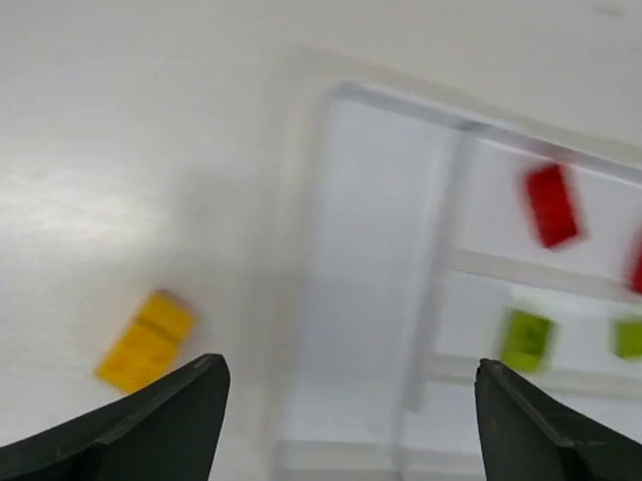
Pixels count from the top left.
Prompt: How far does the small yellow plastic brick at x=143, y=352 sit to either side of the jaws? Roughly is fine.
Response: 5 inches to the left.

